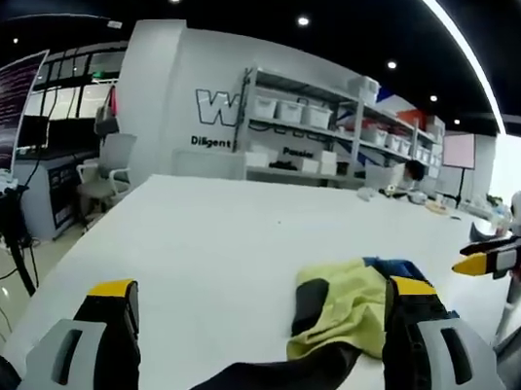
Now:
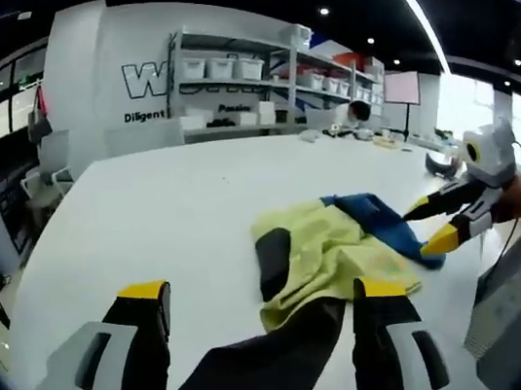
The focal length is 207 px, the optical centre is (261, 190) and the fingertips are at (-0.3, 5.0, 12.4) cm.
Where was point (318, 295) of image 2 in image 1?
[340, 339]
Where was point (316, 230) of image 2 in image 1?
[352, 286]
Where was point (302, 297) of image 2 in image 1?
[326, 337]
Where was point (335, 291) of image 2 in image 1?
[354, 339]
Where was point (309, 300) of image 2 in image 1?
[331, 341]
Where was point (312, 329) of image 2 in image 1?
[325, 365]
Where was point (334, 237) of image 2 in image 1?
[366, 295]
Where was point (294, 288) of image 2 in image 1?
[321, 329]
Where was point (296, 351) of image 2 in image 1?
[310, 379]
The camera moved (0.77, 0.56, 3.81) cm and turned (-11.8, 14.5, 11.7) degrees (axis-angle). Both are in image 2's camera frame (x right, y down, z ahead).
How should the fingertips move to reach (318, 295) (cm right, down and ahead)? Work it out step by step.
Match in image 1: (340, 339)
Lens distortion: too large to triangulate
Depth ≈ 16.1 cm
Right of the camera ≈ 5.1 cm
Down from the camera ≈ 9.3 cm
From the fingertips = (right, down, depth) − fingertips = (5.1, 9.3, 16.1) − (-0.3, 5.0, 12.4) = (5.4, 4.3, 3.7) cm
Between the fingers? no
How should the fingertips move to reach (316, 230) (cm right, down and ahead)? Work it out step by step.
Match in image 1: (352, 286)
Lens distortion: too large to triangulate
Depth ≈ 25.4 cm
Right of the camera ≈ 7.1 cm
Down from the camera ≈ 5.1 cm
From the fingertips = (right, down, depth) − fingertips = (7.1, 5.1, 25.4) − (-0.3, 5.0, 12.4) = (7.4, 0.1, 13.0) cm
Between the fingers? no
